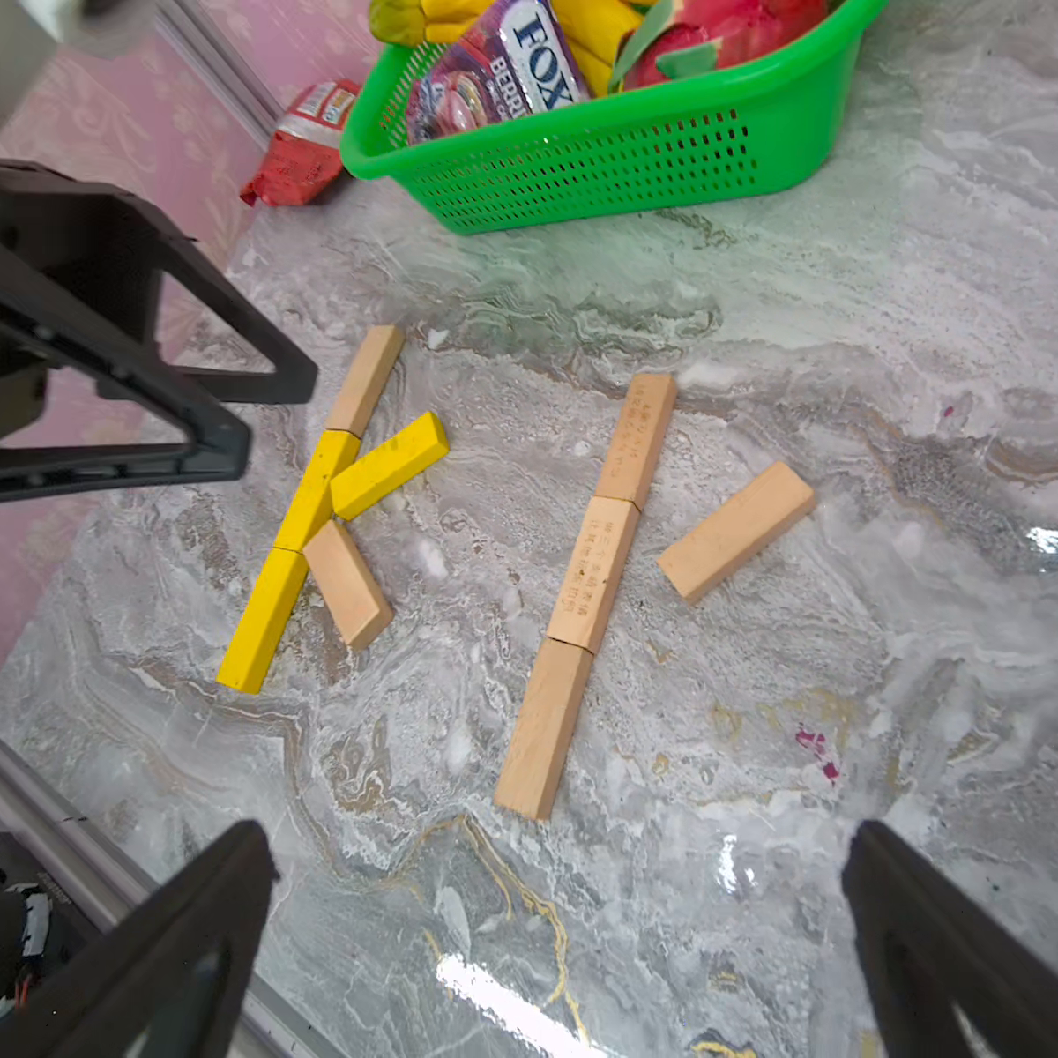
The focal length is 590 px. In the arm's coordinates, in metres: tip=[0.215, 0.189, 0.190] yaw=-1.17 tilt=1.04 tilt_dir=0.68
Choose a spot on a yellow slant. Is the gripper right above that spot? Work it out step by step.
Yellow slant: pixel (391, 462)
Going straight down, the gripper lands at: (746, 873)
Error right in the image ~ -0.199 m
Error up in the image ~ 0.228 m
Image right, in the arm's axes = (cos(yaw), sin(yaw)) = (cos(-1.17), sin(-1.17)) = (0.390, -0.921)
Image up, in the arm's axes = (-sin(yaw), cos(yaw)) = (0.921, 0.390)
Move = error right * image right + error up * image up = -0.199 * (0.390, -0.921) + 0.228 * (0.921, 0.390) = (0.132, 0.272) m
Target = tip + move = (0.215, 0.189) + (0.132, 0.272) = (0.347, 0.461) m
Length of the move = sqrt(0.132**2 + 0.272**2) = 0.302 m
Lined up (within 0.02 m)? 0.302 >= 0.02, so no
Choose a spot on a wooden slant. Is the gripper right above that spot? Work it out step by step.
Wooden slant: pixel (350, 585)
Going straight down, the gripper lands at: (746, 873)
Error right in the image ~ -0.220 m
Error up in the image ~ 0.147 m
Image right, in the arm's axes = (cos(yaw), sin(yaw)) = (cos(-1.17), sin(-1.17)) = (0.390, -0.921)
Image up, in the arm's axes = (-sin(yaw), cos(yaw)) = (0.921, 0.390)
Move = error right * image right + error up * image up = -0.220 * (0.390, -0.921) + 0.147 * (0.921, 0.390) = (0.050, 0.260) m
Target = tip + move = (0.215, 0.189) + (0.050, 0.260) = (0.265, 0.449) m
Length of the move = sqrt(0.050**2 + 0.260**2) = 0.265 m
Lined up (within 0.02 m)? 0.265 >= 0.02, so no
